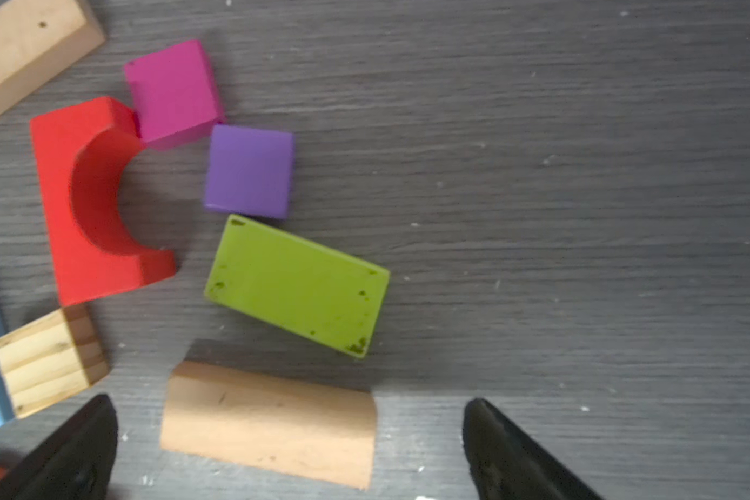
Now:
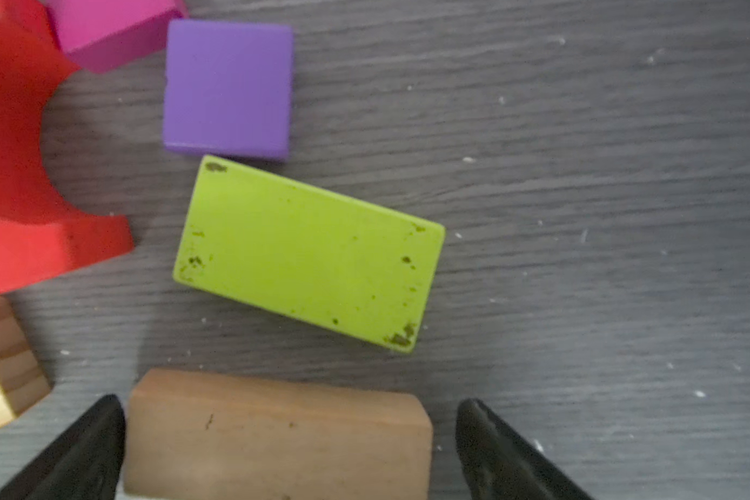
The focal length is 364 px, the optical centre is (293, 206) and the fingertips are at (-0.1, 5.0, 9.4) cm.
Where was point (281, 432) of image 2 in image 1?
[272, 410]
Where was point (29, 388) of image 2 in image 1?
[97, 368]
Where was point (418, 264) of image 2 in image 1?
[370, 296]
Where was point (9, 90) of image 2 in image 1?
[107, 165]
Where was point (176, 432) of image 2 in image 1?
[198, 405]
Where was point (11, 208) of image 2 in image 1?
[107, 244]
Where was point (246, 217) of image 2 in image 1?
[255, 257]
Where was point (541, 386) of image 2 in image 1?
[465, 394]
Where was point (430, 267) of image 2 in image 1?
[378, 299]
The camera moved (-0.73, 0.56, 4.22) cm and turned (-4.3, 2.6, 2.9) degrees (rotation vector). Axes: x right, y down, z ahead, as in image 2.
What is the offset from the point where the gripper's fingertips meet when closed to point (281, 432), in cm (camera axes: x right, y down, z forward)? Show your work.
Same point in image 1: (272, 410)
Lens distortion: small
With the camera's turn undone = (272, 410) rotated by (4.3, -2.6, -2.9) degrees = (266, 377)
Parallax in y = 377 - 432 = -55 px
Pixels from centre = 377 - 206 = 171 px
Depth = (focal length * move down - pixels from centre * move ahead) / parallax = (364 * 0.56 - 171 * 4.22) / (-55) = (203.84 - 721.62) / (-55) = -517.78 / (-55) = 9.4 cm
Right of the camera ≈ -0.3 cm
Down from the camera ≈ 5.5 cm
From the fingertips = (right, down, depth) - fingertips = (-0.3, 5.5, 9.4) - (-0.1, 5.0, 9.4) = (-0.2, 0.5, 0.0) cm
Would the fingertips close on that exact spot? yes
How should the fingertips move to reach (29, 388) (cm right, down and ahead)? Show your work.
Same point in image 1: (97, 368)
Lens distortion: small
With the camera's turn undone = (97, 368) rotated by (4.3, -2.6, -2.9) degrees = (90, 350)
Parallax in x = 90 - 29 = 61 px
Pixels from centre = 90 - 293 = -203 px
Depth = (focal length * move right - pixels from centre * move ahead) / parallax = (364 * (-0.73) - (-203) * 4.22) / 61 = (-265.72 - (-856.66)) / 61 = 590.94 / 61 = 9.7 cm
Right of the camera ≈ -7.0 cm
Down from the camera ≈ 4.5 cm
From the fingertips = (right, down, depth) - fingertips = (-7.0, 4.5, 9.7) - (-0.1, 5.0, 9.4) = (-6.9, -0.5, 0.3) cm
Would the fingertips close on that exact spot? no
